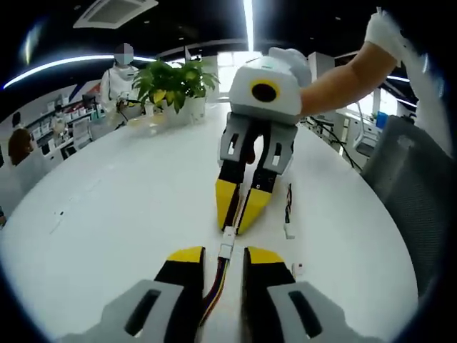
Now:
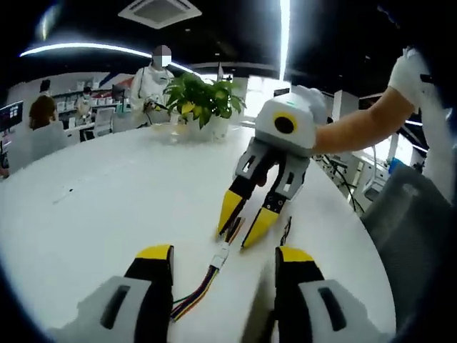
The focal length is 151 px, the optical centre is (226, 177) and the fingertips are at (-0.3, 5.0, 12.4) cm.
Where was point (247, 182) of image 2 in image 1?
[236, 165]
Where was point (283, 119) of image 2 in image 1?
[261, 86]
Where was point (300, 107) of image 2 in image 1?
[279, 70]
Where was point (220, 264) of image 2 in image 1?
[228, 252]
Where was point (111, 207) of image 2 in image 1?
[105, 219]
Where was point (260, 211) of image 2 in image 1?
[250, 194]
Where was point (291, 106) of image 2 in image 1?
[269, 70]
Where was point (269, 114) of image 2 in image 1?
[245, 83]
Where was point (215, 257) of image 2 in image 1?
[222, 246]
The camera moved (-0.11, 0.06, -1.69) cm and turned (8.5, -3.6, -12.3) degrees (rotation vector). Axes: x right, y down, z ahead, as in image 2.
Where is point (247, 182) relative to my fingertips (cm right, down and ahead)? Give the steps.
Match in image 1: (236, 165)
Lens distortion: small
With the camera's turn undone = (236, 165) rotated by (-8.5, 3.6, 12.3) degrees = (245, 191)
Disparity in y = 191 − 182 = 9 px, too small to triangulate
Depth ≈ 17.7 cm
Right of the camera = (x − centre x) × depth / focal length = (247 − 226) × 17.7 / 151 = 2.5 cm
Down from the camera = (y − centre y) × depth / focal length = (182 − 177) × 17.7 / 151 = 0.6 cm
From the fingertips = (right, down, depth) − fingertips = (2.5, 0.6, 17.7) − (-0.3, 5.0, 12.4) = (2.8, -4.4, 5.3) cm
Is that point where the fingertips would close? no
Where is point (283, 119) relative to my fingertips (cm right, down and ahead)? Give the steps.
Match in image 1: (261, 86)
Lens distortion: too large to triangulate
Depth ≈ 15.3 cm
Right of the camera ≈ 6.4 cm
Down from the camera ≈ -6.5 cm
From the fingertips = (right, down, depth) − fingertips = (6.4, -6.5, 15.3) − (-0.3, 5.0, 12.4) = (6.7, -11.5, 2.9) cm
Is that point where the fingertips would close? no
